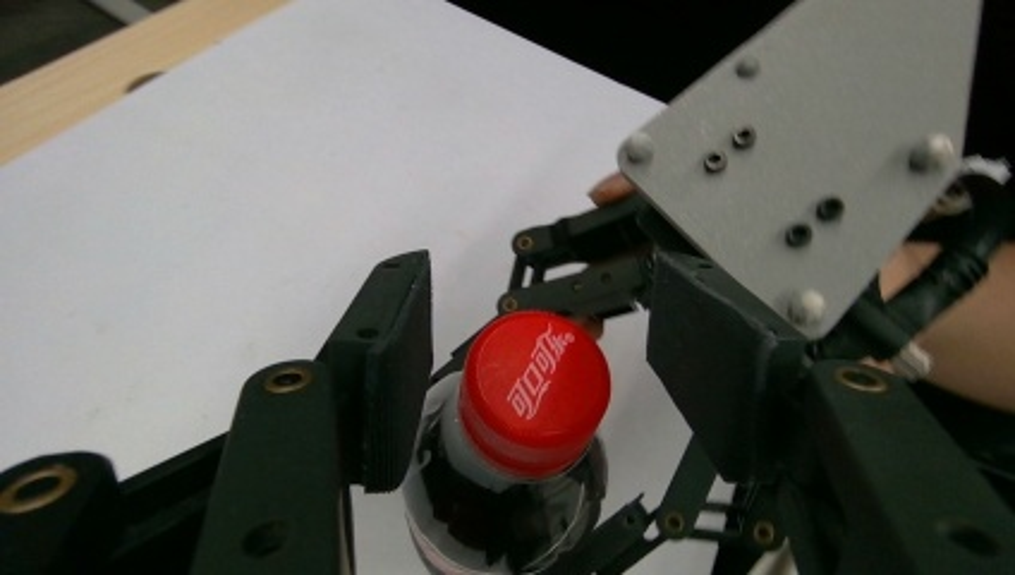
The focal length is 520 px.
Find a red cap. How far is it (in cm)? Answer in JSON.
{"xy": [535, 401], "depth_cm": 10.9}
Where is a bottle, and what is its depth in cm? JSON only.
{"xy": [475, 465], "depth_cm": 12.8}
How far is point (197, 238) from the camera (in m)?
0.33
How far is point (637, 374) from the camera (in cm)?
33.4
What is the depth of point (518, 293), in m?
0.18
